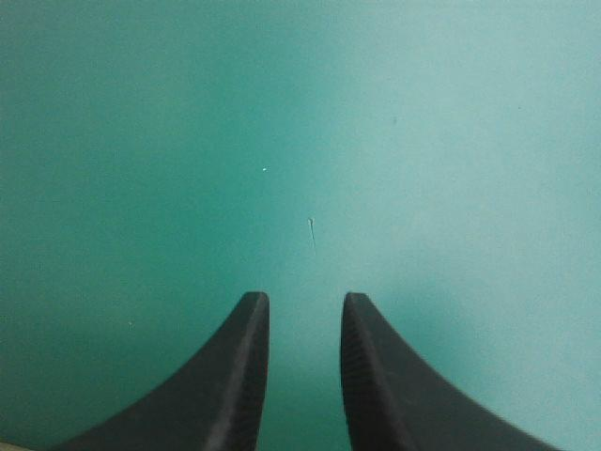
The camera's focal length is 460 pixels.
From where the camera stands, is point (108, 122) or point (580, 319) closer?
Answer: Point (580, 319).
From where the camera stands, is point (297, 353) or point (130, 430) closer?
Answer: Point (130, 430).
From where the camera stands, is point (445, 114) or point (59, 146) closer?
Answer: Point (445, 114).
Checking: how far is point (128, 158) from my camera right now? Roughly is fine. Don't use digits.
Answer: Thirty-six centimetres.
Length of the straight line joining point (297, 353) and point (580, 319)? Roughly is fine. Don't use digits.
Answer: Seventeen centimetres.
How much is the distance from point (445, 114) to point (108, 122)? Roughly is fine. Don't use digits.
Answer: Twenty-five centimetres.
